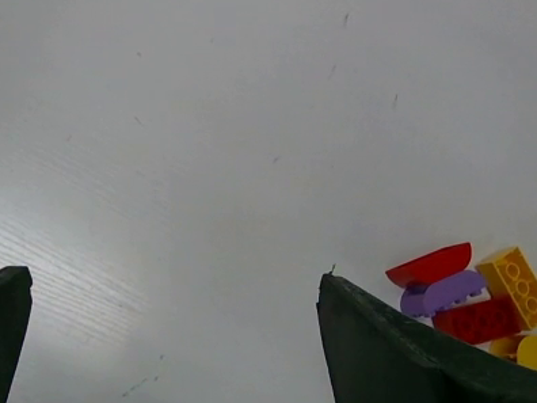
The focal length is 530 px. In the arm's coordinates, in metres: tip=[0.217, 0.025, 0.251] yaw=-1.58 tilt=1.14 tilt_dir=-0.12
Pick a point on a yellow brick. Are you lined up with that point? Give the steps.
Yellow brick: at (507, 273)
Going straight down, the gripper lands at: (105, 328)
Error right in the image ≈ 0.334 m
Error up in the image ≈ 0.050 m
Image right, in the arm's axes = (cos(yaw), sin(yaw)) = (cos(-1.58), sin(-1.58)) = (-0.009, -1.000)
Image up, in the arm's axes = (-sin(yaw), cos(yaw)) = (1.000, -0.009)
Move = error right * image right + error up * image up = 0.334 * (-0.009, -1.000) + 0.050 * (1.000, -0.009) = (0.047, -0.334) m
New position = tip + move = (0.217, 0.025) + (0.047, -0.334) = (0.264, -0.309) m
Distance to move = sqrt(0.047^2 + (-0.334)^2) = 0.337 m
Lined up (within 0.02 m)? 0.337 >= 0.02, so no
